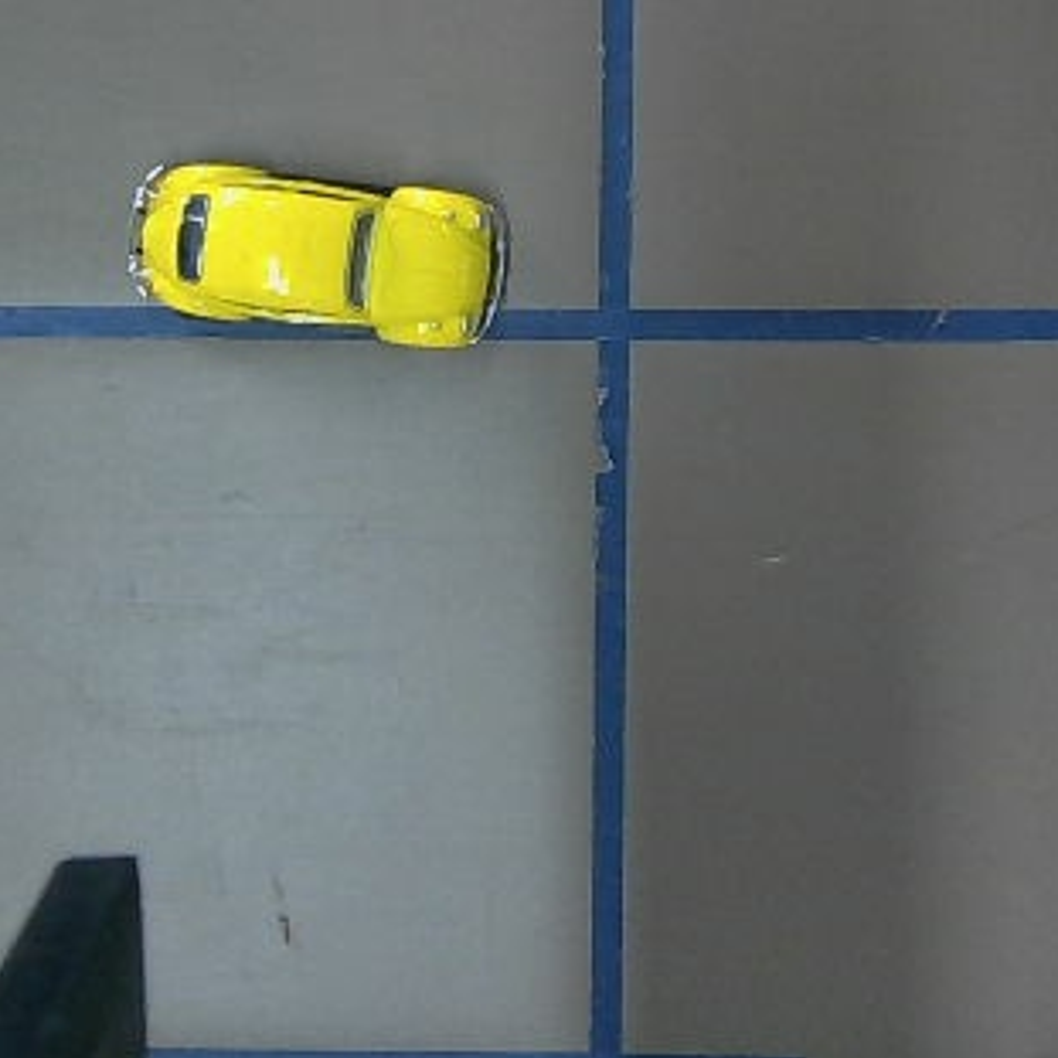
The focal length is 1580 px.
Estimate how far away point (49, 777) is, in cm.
50.6
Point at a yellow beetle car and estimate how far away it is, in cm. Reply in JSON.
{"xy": [233, 239], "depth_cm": 45.9}
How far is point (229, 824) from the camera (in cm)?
50.5
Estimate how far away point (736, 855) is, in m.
0.503
